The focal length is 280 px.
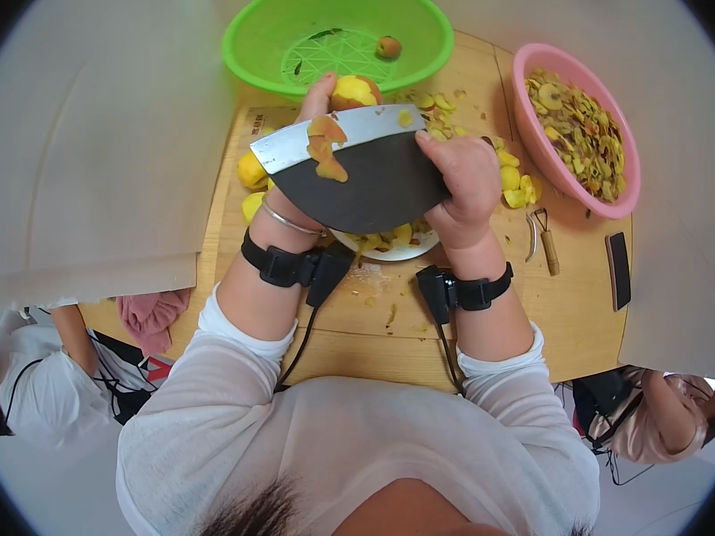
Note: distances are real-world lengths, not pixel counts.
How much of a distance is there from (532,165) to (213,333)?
52.0 centimetres

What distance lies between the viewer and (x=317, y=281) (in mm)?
270

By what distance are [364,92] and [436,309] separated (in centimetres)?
24.7

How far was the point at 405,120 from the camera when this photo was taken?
0.204 m

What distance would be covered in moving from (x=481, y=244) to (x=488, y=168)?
0.083 metres

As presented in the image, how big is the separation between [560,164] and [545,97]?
152 millimetres

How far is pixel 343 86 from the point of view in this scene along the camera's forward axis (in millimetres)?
187

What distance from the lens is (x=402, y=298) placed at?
0.351 metres

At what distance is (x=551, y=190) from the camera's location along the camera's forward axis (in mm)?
377

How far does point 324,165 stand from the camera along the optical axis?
16.4 centimetres

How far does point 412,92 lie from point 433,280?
0.309 meters

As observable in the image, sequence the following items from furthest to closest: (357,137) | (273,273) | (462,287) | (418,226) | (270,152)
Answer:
1. (418,226)
2. (462,287)
3. (273,273)
4. (357,137)
5. (270,152)

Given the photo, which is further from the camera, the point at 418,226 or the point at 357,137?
the point at 418,226

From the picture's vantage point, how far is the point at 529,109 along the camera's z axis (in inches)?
11.20

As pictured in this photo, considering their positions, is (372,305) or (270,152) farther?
(372,305)

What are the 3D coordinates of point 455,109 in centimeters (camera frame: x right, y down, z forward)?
(16.4, -26.4, 38.0)

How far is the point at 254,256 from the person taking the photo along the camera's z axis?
0.807 ft

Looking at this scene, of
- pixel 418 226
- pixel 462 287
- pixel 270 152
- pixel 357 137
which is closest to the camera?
pixel 270 152

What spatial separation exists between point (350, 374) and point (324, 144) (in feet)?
0.987

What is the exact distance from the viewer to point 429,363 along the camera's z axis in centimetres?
36.3

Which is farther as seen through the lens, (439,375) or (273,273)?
(439,375)

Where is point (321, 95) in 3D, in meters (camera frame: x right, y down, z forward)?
(-0.029, -0.137, 0.185)

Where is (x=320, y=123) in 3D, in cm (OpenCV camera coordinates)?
(-2.4, -9.7, 16.4)
